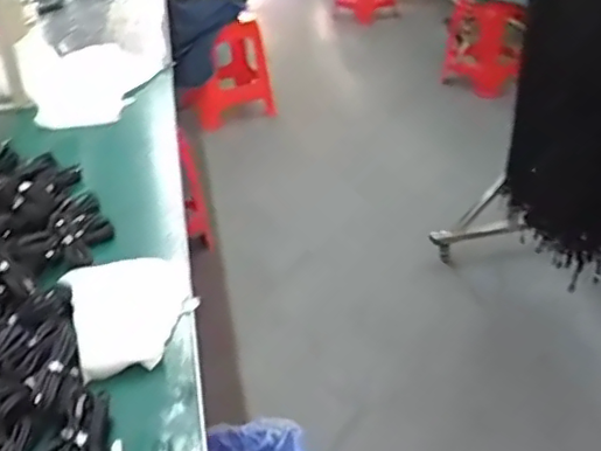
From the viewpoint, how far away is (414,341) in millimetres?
1920

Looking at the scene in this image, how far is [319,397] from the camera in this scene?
77.79 inches

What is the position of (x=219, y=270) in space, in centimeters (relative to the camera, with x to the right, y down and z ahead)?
(-25.7, 14.4, 215.4)

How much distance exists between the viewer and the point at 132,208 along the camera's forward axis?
1544mm

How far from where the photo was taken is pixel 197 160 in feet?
7.40

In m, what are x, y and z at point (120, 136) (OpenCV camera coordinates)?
(-0.387, -0.192, 1.439)

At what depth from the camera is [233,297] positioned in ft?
7.02

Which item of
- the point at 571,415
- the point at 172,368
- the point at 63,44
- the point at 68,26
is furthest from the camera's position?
the point at 68,26

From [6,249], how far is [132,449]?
351mm

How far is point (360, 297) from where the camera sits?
2076 mm

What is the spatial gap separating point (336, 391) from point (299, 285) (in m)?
0.38

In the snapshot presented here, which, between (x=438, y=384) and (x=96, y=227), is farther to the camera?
(x=438, y=384)

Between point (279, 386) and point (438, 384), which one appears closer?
point (438, 384)

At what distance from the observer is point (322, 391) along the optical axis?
1988 mm

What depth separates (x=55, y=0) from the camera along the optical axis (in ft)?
7.52

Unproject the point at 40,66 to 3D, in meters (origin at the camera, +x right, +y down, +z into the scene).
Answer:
(-0.596, -0.365, 1.521)

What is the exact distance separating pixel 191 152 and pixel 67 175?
1.15 meters

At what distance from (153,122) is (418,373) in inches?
38.52

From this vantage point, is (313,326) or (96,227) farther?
(313,326)

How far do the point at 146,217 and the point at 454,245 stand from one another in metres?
1.13

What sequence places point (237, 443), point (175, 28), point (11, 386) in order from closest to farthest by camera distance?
point (11, 386) → point (237, 443) → point (175, 28)

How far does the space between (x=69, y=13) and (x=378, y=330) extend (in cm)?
149.0

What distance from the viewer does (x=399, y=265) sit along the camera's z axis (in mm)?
2118
